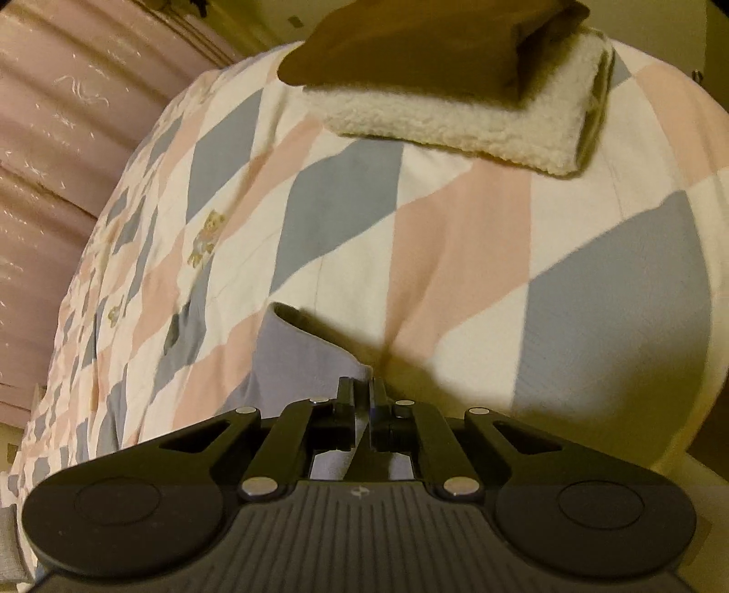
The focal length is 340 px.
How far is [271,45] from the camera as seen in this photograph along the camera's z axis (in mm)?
1599

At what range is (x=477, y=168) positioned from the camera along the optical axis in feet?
0.795

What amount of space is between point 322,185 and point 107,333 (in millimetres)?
592

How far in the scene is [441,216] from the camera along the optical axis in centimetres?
25.1

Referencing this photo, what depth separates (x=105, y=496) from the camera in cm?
4.2

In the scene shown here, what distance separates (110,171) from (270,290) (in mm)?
1717

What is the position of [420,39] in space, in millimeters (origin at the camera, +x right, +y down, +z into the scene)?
(41, -182, 176)

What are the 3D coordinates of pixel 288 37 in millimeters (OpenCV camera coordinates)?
(-455, -1688, 1600)

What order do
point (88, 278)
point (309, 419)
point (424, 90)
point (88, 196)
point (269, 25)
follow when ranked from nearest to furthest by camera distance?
point (309, 419) → point (424, 90) → point (88, 278) → point (88, 196) → point (269, 25)

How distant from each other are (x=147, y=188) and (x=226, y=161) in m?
0.481

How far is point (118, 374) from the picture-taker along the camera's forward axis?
0.492 meters

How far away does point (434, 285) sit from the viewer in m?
0.239

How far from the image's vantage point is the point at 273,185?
36.9cm

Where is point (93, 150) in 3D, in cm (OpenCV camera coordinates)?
(-135.5, -79.7, 118.3)

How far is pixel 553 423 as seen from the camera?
0.456ft

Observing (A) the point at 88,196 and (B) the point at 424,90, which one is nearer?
(B) the point at 424,90

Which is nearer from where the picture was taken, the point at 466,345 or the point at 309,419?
the point at 309,419

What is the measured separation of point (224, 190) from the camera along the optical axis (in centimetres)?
43.1

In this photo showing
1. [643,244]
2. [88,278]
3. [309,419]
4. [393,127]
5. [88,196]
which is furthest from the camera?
[88,196]

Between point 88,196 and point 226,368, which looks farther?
point 88,196

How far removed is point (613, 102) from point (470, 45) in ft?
0.470

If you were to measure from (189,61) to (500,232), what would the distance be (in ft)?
6.463

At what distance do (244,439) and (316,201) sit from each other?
27.3 cm
